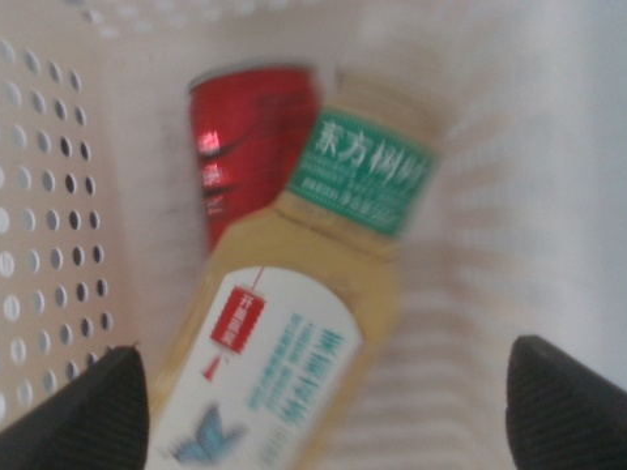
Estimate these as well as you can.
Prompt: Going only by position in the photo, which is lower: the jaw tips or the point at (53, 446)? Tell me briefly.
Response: The point at (53, 446) is lower in the photo.

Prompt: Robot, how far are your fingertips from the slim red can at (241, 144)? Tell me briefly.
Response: Approximately 13.8 centimeters.

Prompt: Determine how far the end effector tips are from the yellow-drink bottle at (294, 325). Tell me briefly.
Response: Looks like 6.9 centimeters.

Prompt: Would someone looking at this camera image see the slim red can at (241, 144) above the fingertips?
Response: Yes.

